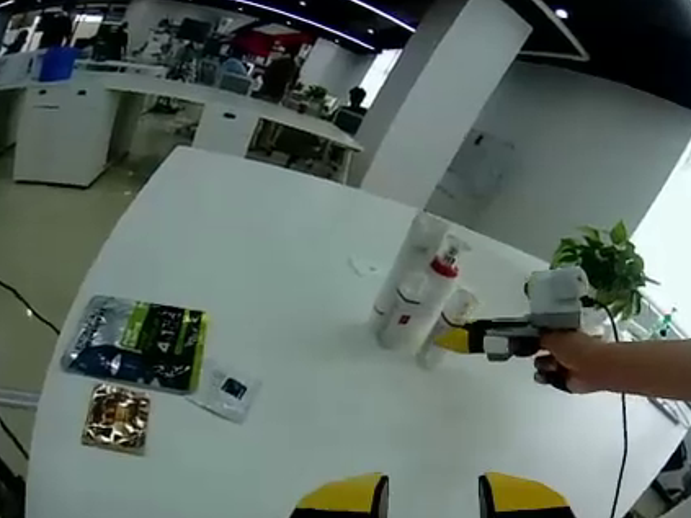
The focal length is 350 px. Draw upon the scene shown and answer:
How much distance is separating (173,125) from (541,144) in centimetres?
465.6

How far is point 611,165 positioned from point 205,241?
2.891 meters

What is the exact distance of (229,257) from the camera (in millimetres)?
522

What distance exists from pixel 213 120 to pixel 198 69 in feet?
6.968

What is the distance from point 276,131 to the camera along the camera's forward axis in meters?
3.177

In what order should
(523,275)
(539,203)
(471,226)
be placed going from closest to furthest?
(523,275) < (539,203) < (471,226)

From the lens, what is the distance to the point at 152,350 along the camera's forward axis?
1.018 ft

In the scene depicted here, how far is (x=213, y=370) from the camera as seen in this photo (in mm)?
322

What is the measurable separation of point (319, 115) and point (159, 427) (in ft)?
11.784

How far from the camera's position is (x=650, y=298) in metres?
1.673

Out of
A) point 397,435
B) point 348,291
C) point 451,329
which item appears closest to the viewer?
point 397,435

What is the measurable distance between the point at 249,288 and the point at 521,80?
3.900 meters

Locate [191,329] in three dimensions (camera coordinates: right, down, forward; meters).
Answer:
(-0.177, 0.070, 0.359)

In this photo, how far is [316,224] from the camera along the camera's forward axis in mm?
767

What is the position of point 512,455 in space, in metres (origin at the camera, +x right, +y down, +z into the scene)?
(0.200, 0.243, 0.342)

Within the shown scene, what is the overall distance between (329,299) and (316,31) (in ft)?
22.951

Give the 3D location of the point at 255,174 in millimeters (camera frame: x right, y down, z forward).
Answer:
(-260, -242, 936)

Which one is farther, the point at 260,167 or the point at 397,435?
the point at 260,167

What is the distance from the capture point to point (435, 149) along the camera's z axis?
2.821 m

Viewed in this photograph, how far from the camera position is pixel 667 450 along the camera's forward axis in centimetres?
43.8

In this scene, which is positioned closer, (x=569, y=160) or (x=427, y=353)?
(x=427, y=353)

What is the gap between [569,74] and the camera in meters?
2.599

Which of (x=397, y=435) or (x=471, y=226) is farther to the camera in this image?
(x=471, y=226)
